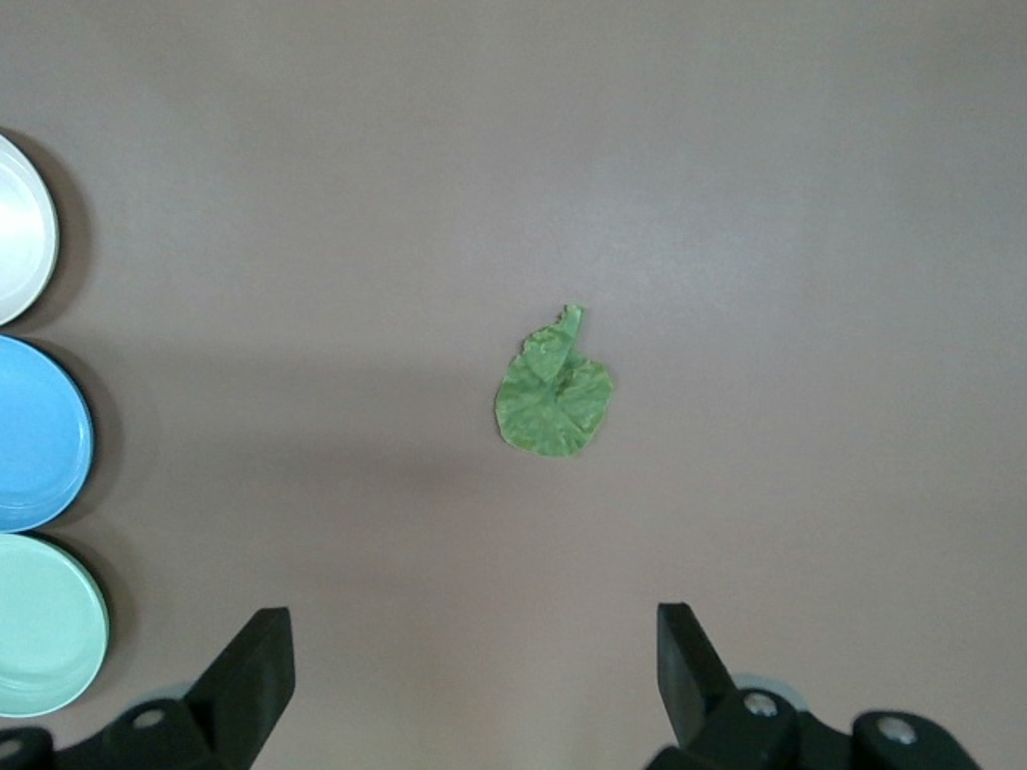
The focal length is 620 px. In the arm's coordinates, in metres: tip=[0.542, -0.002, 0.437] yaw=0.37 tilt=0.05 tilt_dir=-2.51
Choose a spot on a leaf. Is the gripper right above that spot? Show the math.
Leaf: pixel (554, 393)
Where the gripper would land: (524, 391)
Gap right in the image ≈ 0.028 m
Gap up in the image ≈ -0.002 m
Image right, in the arm's axes = (cos(yaw), sin(yaw)) = (cos(0.37), sin(0.37)) = (0.932, 0.362)
Image up, in the arm's axes = (-sin(yaw), cos(yaw)) = (-0.362, 0.932)
Move = gap right × image right + gap up × image up = 0.028 × (0.932, 0.362) + (-0.002) × (-0.362, 0.932) = (0.027, 0.008) m
New position = tip + move = (0.542, -0.002) + (0.027, 0.008) = (0.569, 0.006) m
Length of the move = √(0.027² + 0.008²) = 0.028 m
Lined up (within 0.02 m)? 0.028 ≥ 0.02, so no
